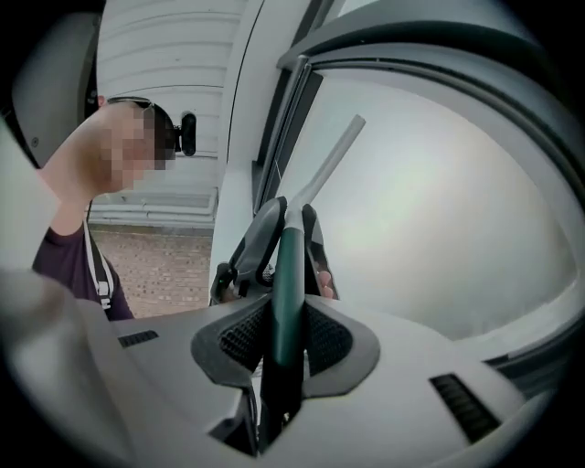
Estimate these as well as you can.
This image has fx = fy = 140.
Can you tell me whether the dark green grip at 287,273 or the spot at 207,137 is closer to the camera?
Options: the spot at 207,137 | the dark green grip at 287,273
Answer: the dark green grip at 287,273
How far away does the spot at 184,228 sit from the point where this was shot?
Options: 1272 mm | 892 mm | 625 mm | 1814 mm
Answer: 1814 mm
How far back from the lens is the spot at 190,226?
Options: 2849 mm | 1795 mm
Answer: 1795 mm
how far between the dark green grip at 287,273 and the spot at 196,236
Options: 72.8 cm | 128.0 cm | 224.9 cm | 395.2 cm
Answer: 224.9 cm
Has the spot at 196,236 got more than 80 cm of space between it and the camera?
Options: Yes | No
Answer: Yes
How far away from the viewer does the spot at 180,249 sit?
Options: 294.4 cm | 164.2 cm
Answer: 164.2 cm
